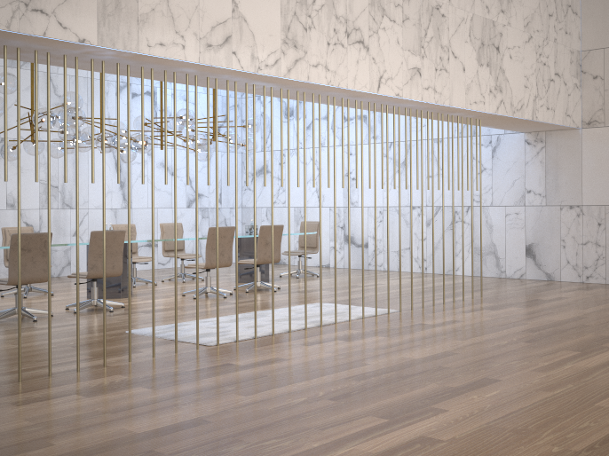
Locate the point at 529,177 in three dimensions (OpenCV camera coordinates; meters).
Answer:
(3.81, -0.85, 13.25)

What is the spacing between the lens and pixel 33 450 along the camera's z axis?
4.21 meters

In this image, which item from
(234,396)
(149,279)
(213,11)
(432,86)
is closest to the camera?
(234,396)

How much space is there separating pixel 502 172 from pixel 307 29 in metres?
6.87

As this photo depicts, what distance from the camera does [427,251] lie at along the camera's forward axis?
48.1 ft

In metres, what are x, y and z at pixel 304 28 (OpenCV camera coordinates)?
(0.00, -1.95, 7.66)

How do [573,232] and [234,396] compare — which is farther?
[573,232]

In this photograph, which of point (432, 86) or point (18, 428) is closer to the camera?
point (18, 428)

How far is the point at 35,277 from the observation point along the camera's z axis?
9038 mm

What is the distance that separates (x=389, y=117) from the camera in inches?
597

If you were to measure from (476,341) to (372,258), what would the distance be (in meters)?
8.20

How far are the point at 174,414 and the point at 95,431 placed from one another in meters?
0.52

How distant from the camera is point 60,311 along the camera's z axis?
974 centimetres

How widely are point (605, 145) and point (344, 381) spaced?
27.4 feet

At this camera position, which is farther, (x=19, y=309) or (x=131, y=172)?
(x=131, y=172)

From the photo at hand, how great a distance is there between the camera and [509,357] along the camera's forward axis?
6.54 metres

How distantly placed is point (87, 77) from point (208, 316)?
25.0 feet

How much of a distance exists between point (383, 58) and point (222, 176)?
30.7 feet

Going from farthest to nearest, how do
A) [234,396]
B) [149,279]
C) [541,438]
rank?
[149,279] > [234,396] > [541,438]

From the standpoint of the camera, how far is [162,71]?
7095mm

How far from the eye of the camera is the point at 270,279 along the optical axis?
13.7 meters

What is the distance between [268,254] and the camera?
1179 cm

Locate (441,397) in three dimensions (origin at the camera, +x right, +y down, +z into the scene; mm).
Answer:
(910, 1120, 5243)
